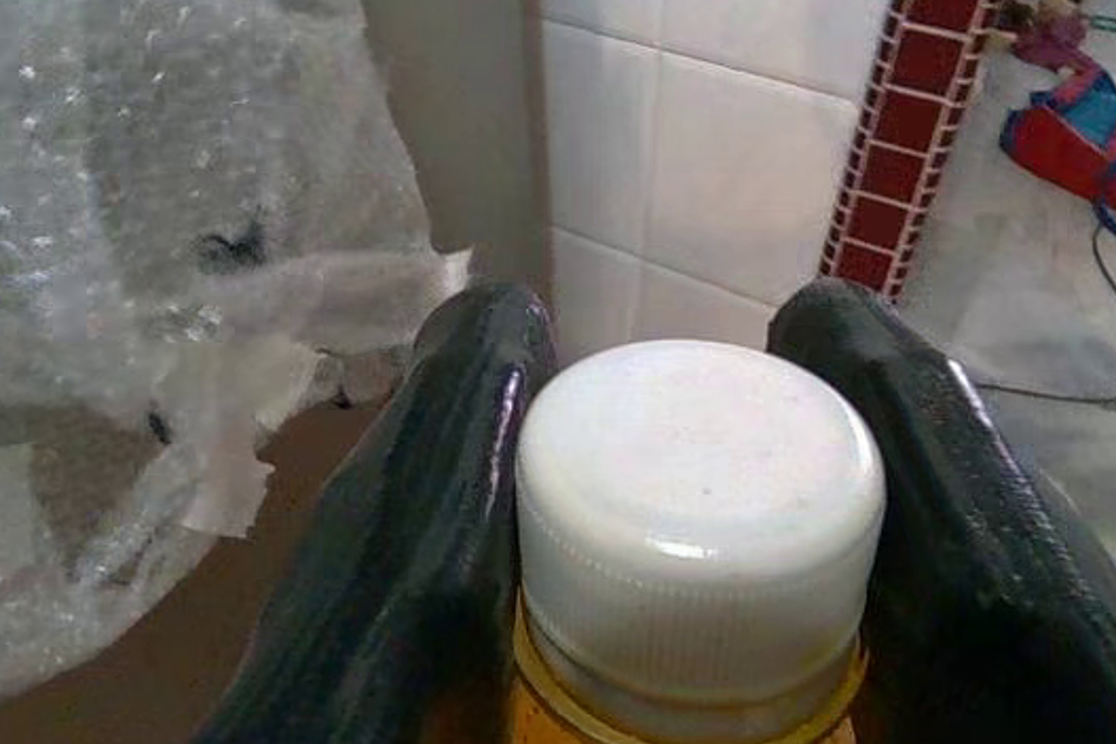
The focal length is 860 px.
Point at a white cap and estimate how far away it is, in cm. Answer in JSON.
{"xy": [698, 508], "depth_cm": 6.1}
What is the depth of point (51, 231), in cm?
25.1
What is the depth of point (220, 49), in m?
0.309
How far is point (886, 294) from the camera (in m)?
0.725
